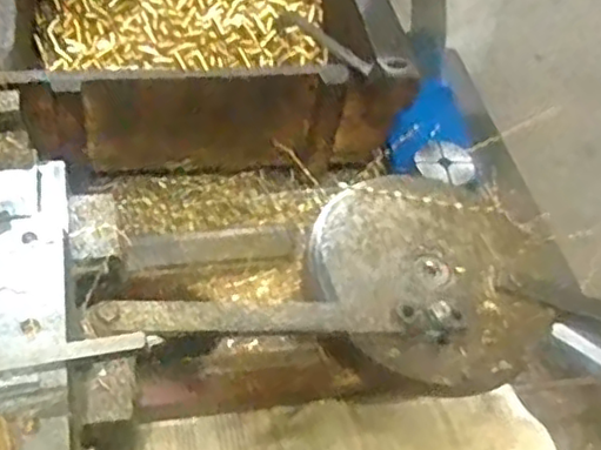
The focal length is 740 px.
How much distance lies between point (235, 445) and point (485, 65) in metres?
1.93

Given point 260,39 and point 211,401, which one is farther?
point 260,39

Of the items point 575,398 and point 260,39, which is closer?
point 575,398

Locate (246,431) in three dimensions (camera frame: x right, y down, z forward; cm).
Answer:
(-4.6, 17.0, 60.1)

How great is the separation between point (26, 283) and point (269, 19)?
1.591ft

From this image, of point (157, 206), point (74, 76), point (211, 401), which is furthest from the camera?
point (157, 206)

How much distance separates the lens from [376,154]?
0.86m

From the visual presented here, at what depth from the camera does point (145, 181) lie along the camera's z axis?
79.9 centimetres

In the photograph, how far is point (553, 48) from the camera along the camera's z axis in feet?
8.25

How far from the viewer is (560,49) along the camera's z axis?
8.199 feet

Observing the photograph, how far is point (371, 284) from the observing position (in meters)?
0.57

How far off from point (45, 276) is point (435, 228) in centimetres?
31.6

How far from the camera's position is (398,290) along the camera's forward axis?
0.57 metres

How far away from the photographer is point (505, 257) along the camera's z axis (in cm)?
60.5

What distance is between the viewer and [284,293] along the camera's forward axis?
1.995ft

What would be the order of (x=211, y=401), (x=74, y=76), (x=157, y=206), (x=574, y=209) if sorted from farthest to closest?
(x=574, y=209) → (x=157, y=206) → (x=74, y=76) → (x=211, y=401)

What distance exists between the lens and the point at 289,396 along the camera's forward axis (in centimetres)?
54.9

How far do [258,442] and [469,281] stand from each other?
0.688 feet

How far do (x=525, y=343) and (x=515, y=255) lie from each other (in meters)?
0.07

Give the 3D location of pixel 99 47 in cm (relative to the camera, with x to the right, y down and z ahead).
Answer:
(-23.1, -20.3, 83.4)

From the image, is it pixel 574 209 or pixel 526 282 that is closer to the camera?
pixel 526 282

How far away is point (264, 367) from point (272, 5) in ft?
1.62

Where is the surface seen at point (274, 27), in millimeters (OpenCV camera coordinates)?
(-32, -219, 839)
